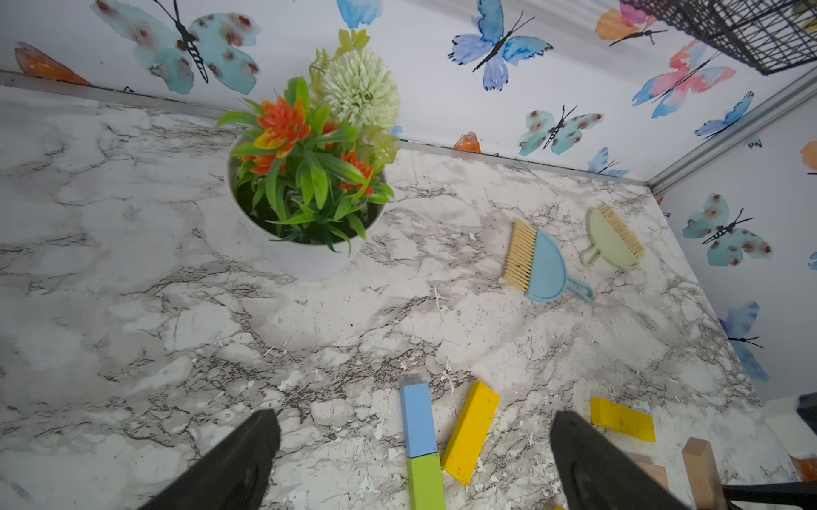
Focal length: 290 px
The yellow bar at (469, 436) measures 3.5 cm across.
The Euclidean distance from the yellow bar at (469, 436) to the blue dustpan at (551, 279) measures 25.5 cm.
The camera is separated from the blue dustpan at (551, 279) by 44.0 cm.
The distance from the blue block at (415, 395) to the green block at (427, 494) is 8.0 cm.
